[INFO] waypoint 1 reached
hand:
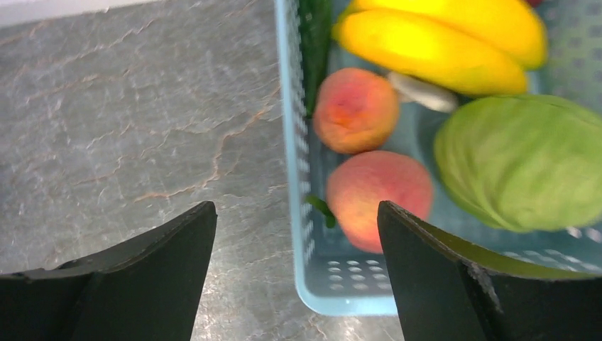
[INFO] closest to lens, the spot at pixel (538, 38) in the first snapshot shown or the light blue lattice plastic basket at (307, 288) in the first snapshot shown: the light blue lattice plastic basket at (307, 288) in the first snapshot shown
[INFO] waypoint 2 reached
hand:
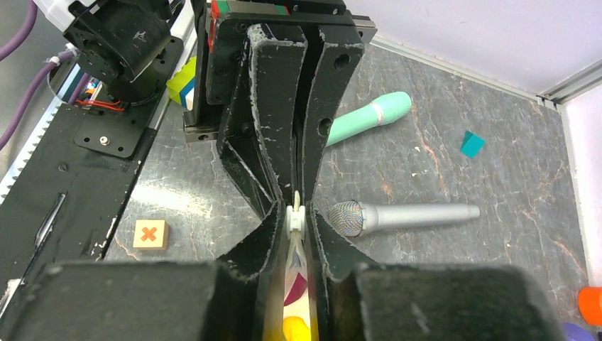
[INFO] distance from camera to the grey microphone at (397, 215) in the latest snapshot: 16.2 inches
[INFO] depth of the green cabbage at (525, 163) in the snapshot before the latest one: 6.4 inches
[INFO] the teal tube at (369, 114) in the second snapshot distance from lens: 18.0 inches
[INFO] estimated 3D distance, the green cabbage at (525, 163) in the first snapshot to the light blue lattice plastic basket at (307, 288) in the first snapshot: 5.4 inches
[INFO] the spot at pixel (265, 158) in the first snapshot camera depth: 10.6 inches
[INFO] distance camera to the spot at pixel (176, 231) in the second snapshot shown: 14.5 inches
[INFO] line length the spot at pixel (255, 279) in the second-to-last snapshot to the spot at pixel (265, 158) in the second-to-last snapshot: 4.1 inches
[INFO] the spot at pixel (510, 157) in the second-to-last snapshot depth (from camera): 6.5 inches
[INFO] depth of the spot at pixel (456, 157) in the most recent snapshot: 20.2 inches
